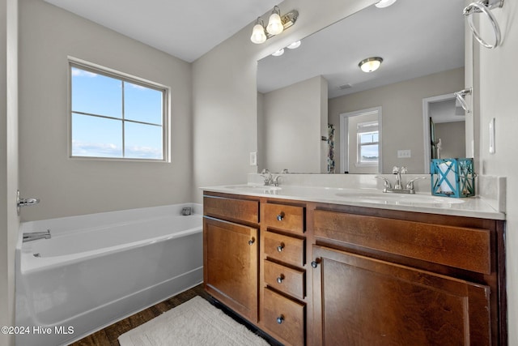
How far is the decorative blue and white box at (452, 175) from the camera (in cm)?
96.6
